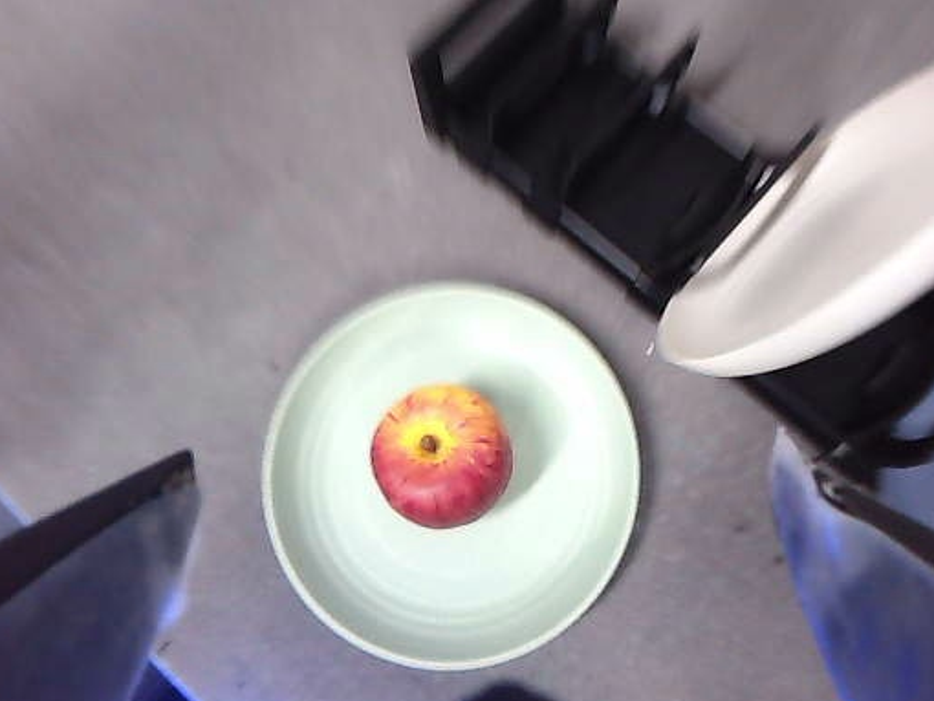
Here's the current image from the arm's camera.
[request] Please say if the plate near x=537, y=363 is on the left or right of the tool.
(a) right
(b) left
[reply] (a)
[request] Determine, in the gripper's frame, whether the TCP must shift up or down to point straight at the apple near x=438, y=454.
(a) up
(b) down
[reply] (b)
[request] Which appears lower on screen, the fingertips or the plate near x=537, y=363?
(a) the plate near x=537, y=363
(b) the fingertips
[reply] (b)
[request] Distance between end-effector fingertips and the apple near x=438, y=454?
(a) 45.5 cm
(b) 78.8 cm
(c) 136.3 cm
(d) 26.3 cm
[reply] (d)
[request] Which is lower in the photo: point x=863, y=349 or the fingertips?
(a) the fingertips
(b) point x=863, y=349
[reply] (a)
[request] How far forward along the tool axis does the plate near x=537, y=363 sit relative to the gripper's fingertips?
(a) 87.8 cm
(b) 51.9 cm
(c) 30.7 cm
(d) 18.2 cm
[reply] (c)
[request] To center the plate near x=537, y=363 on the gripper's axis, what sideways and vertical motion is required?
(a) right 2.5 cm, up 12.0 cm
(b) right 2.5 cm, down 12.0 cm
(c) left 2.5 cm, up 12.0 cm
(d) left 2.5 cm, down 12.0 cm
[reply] (b)
